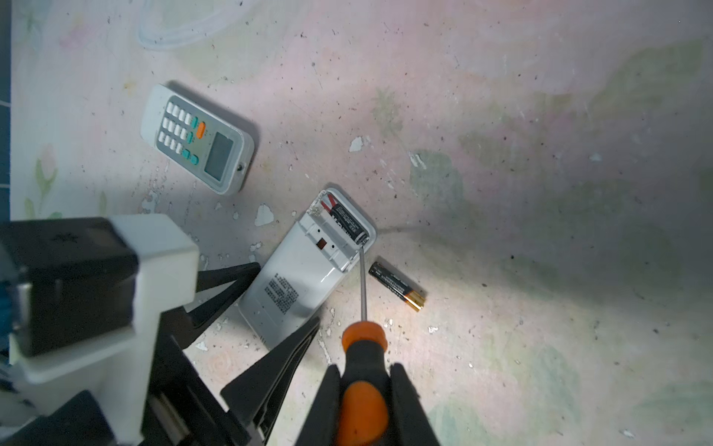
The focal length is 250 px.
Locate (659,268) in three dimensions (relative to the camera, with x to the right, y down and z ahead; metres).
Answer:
(0.160, 0.017, 0.136)

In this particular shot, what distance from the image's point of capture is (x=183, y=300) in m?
0.10

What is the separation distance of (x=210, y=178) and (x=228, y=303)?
0.343ft

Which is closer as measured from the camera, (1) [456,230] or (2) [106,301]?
(2) [106,301]

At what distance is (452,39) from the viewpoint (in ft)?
0.55

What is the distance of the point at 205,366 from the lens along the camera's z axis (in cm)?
25.0

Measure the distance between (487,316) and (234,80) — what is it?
10.98 inches

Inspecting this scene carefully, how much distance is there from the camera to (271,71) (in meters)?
0.22

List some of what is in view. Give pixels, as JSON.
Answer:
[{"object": "screwdriver", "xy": [364, 344]}]

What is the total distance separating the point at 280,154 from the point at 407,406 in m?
0.20

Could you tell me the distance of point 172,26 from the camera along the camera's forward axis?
257 millimetres

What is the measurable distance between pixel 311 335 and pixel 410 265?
0.292 ft

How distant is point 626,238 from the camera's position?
0.460 feet

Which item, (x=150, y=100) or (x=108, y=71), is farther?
(x=108, y=71)

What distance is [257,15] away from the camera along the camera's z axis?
0.725ft

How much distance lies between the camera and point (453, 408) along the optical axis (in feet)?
0.56

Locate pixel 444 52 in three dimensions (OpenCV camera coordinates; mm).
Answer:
(55, -115, 170)

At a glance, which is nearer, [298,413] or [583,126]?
[583,126]
